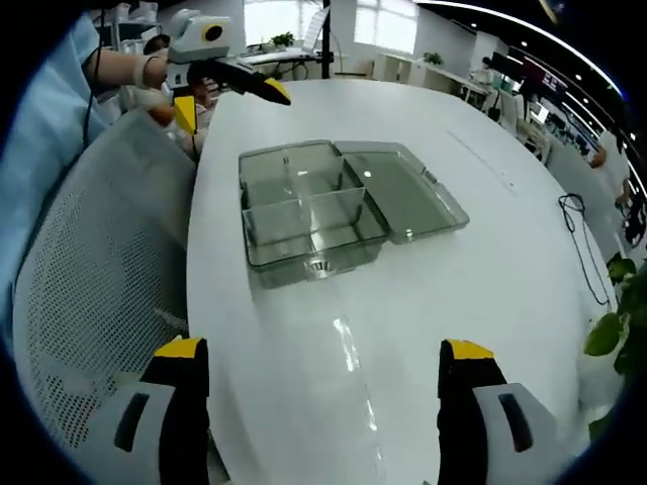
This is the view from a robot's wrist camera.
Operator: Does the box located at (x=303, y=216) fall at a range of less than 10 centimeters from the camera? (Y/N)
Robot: N
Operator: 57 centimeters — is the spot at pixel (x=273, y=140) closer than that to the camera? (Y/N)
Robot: Y
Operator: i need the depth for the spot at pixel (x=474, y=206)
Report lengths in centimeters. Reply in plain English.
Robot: Maybe 26.4 centimeters.
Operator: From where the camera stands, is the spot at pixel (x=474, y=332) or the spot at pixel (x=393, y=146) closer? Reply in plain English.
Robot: the spot at pixel (x=474, y=332)
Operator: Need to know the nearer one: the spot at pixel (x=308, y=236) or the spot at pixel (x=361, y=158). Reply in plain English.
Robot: The spot at pixel (x=308, y=236) is closer to the camera.
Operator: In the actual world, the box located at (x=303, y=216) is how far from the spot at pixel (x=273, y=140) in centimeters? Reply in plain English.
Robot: Estimated: 21.5 centimeters.
